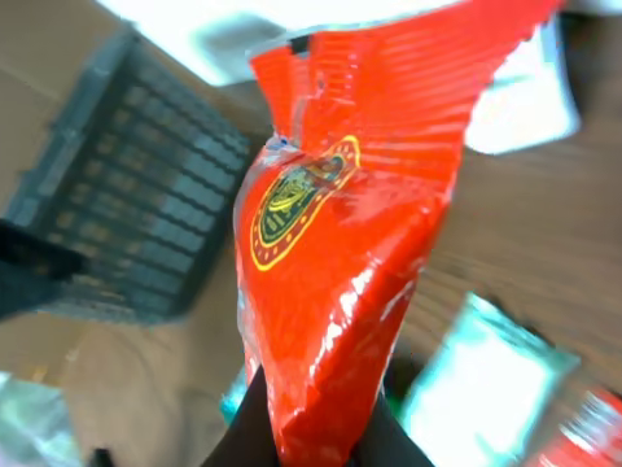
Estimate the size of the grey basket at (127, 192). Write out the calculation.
Physical size ~ 34.9 cm
Edges: (67, 314), (190, 91)
Apparent size = sqrt((190 - 67)**2 + (314 - 91)**2) = 255 px
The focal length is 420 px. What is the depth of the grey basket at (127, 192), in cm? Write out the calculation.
Depth = focal length * physical size / apparent size = 420 * 34.9 / 255 = 57.5 cm
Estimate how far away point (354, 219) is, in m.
0.072
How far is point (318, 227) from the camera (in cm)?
7.9
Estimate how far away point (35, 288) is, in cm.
27.0
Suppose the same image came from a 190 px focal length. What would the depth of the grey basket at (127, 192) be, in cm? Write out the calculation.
Depth = focal length * physical size / apparent size = 190 * 34.9 / 255 = 26.0 cm
